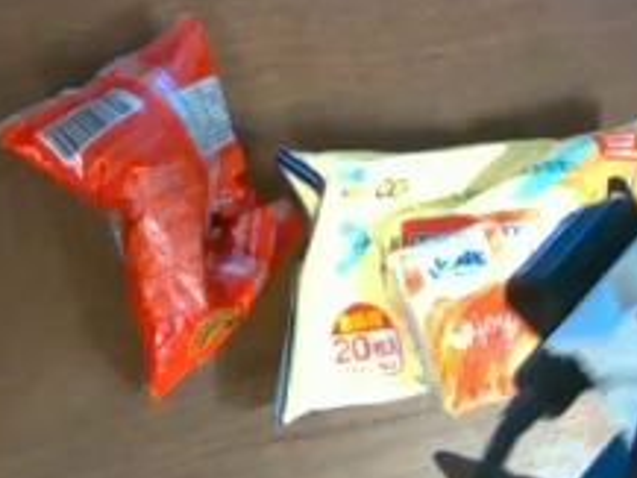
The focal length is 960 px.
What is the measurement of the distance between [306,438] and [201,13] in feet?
0.708

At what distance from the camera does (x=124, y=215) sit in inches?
15.62

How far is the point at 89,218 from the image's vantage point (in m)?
0.440

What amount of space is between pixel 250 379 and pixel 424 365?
8.2 cm

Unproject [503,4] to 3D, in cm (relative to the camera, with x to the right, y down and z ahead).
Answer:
(10.2, -13.2, 54.6)

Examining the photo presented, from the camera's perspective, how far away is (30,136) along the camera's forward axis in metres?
0.388

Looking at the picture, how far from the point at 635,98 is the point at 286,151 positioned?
23.9 centimetres

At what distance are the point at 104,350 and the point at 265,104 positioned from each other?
0.478ft

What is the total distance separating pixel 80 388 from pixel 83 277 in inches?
1.99

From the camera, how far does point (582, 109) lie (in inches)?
22.19

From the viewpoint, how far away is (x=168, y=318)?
409mm

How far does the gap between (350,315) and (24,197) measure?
0.530 feet

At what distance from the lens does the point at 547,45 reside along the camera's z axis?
21.90 inches

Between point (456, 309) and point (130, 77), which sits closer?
point (130, 77)

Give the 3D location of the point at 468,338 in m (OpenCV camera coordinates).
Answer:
(0.065, 0.044, 0.453)

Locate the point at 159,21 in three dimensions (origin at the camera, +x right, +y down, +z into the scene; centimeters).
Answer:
(-7.9, -10.7, 45.9)

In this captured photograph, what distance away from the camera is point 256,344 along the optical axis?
0.472 m

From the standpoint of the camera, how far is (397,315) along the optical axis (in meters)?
0.471

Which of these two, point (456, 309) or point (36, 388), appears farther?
point (456, 309)

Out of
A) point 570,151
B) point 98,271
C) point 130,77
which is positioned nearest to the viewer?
point 130,77

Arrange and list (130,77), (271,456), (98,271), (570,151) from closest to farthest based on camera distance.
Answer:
(130,77), (98,271), (271,456), (570,151)

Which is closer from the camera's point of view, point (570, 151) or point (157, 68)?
point (157, 68)

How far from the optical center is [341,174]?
1.481ft
